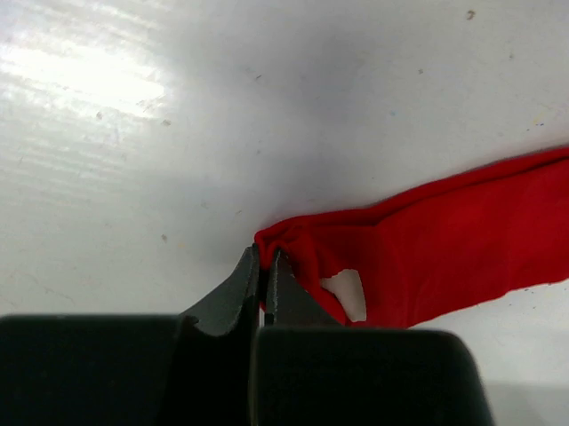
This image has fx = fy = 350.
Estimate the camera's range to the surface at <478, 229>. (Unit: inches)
6.6
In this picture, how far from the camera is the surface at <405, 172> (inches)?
5.9
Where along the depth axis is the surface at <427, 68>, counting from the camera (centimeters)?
12.6
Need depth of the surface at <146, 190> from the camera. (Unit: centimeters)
13.7
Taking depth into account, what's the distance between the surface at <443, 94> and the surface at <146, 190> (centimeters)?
12.1
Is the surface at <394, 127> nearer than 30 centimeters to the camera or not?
yes
